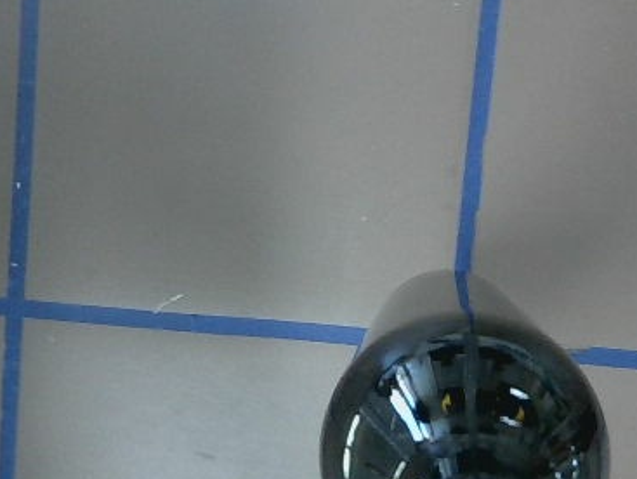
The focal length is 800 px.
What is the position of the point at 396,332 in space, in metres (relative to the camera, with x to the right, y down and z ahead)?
(0.021, 0.025, 0.215)

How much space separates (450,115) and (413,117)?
1.9cm

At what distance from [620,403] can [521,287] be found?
82 mm

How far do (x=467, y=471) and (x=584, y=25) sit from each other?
0.305 metres

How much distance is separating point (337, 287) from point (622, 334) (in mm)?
153

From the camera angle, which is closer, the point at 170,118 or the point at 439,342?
the point at 439,342

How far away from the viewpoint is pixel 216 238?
0.442m

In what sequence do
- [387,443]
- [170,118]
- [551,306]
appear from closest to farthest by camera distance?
[387,443] < [551,306] < [170,118]

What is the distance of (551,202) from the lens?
1.346 feet

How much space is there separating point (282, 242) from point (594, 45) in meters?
0.193

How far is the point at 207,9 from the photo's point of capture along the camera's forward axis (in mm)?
438

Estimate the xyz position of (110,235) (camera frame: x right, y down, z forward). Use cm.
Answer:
(-11.1, -0.2, 45.2)

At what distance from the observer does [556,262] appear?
0.411 m

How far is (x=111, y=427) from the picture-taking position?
0.456m

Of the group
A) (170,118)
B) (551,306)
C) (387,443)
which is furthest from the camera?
(170,118)

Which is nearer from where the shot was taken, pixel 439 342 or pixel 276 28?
pixel 439 342

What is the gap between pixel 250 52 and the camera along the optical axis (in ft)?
1.426

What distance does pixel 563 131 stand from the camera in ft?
1.338

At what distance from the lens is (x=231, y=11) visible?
43.5 cm

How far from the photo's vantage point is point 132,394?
45.3 cm

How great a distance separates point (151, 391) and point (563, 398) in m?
0.303

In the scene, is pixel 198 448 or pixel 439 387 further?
pixel 198 448

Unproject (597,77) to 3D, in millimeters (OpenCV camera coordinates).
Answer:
(144, -84, 404)
